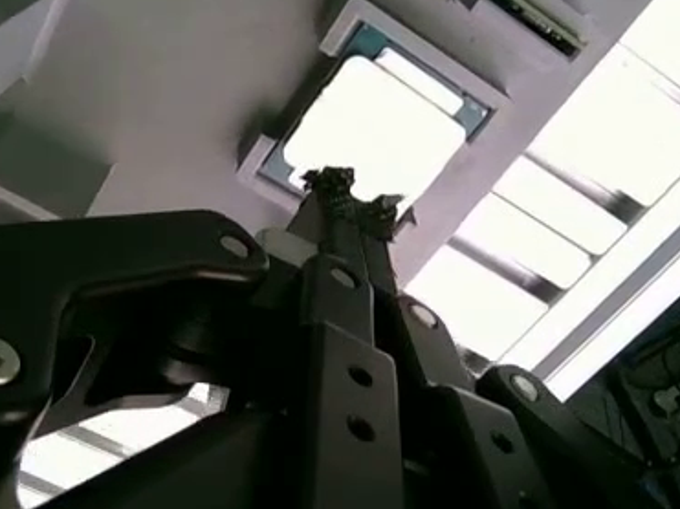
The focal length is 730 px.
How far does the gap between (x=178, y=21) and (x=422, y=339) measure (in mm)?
135

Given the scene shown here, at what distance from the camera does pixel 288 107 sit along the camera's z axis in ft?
0.739

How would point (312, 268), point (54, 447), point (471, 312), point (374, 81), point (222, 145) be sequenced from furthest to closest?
point (54, 447) → point (471, 312) → point (222, 145) → point (374, 81) → point (312, 268)

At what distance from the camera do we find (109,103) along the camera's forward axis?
0.222 m

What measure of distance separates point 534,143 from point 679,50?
0.162ft

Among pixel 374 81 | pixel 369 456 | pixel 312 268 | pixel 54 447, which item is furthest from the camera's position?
pixel 54 447

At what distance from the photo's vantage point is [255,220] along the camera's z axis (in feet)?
0.804

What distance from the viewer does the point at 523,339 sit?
28.5 cm

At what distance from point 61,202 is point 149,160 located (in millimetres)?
37

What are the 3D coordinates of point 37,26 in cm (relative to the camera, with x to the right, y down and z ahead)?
(-8.4, -6.4, 19.8)

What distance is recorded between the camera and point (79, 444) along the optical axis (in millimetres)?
302

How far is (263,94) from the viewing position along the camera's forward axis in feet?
0.732

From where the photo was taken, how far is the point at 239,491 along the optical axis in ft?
0.246

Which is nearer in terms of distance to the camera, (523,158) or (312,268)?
(312,268)

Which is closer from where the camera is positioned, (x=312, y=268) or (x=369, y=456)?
(x=369, y=456)

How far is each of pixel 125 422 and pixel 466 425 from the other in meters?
0.233

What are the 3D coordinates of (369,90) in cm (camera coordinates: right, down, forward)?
(0.8, -4.6, 21.0)

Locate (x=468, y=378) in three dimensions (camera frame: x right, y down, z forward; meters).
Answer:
(0.021, 0.020, 0.121)

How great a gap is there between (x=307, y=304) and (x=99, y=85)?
14.2cm

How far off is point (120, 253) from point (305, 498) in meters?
0.046

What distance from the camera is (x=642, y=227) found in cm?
26.2

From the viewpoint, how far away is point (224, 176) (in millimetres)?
236
